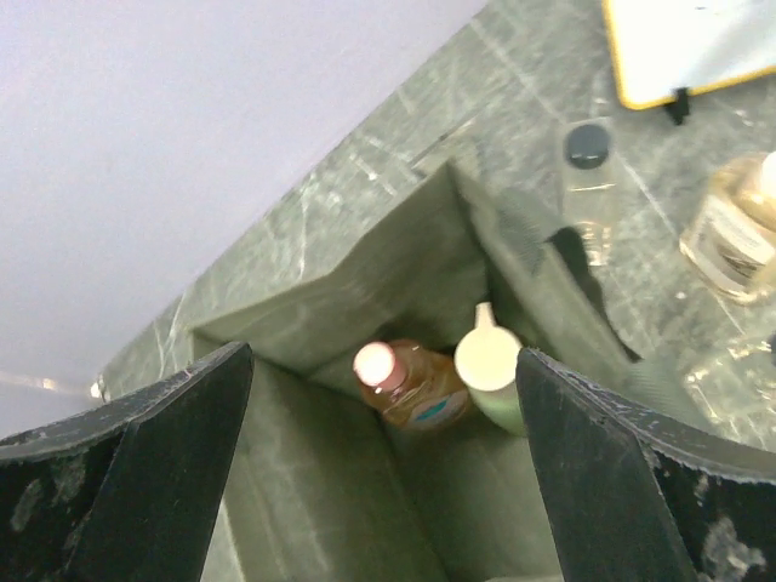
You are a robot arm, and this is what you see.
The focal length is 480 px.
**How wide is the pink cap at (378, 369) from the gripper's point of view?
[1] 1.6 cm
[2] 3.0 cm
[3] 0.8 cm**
[2] 3.0 cm

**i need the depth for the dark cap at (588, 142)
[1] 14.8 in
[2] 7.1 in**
[1] 14.8 in

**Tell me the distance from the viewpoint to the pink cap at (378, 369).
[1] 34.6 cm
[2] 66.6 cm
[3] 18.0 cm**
[1] 34.6 cm

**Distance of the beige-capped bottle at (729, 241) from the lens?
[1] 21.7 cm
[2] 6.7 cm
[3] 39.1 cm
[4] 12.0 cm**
[3] 39.1 cm

